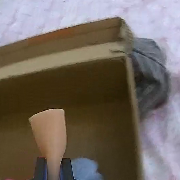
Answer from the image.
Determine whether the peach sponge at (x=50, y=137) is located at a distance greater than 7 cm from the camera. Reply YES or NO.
YES
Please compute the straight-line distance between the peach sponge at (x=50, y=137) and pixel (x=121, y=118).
21.0 cm
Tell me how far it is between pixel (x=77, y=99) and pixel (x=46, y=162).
21.9 cm
